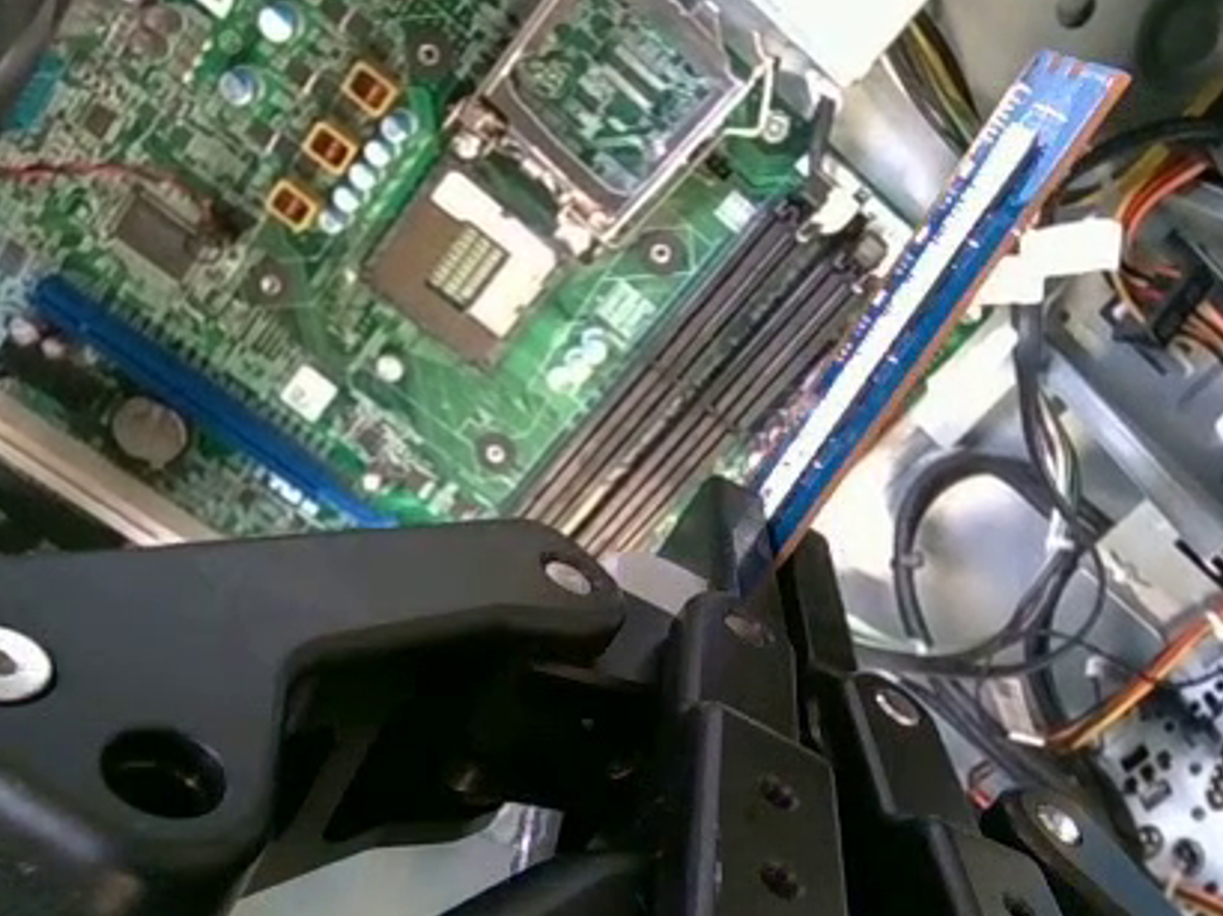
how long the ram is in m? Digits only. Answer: 0.066
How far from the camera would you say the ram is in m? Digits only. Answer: 0.147
